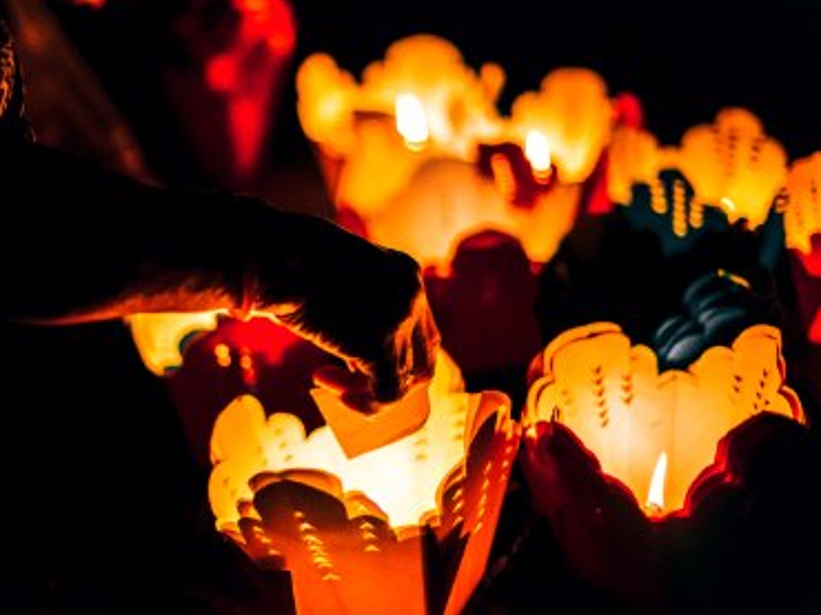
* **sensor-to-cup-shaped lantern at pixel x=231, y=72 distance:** 142 centimetres
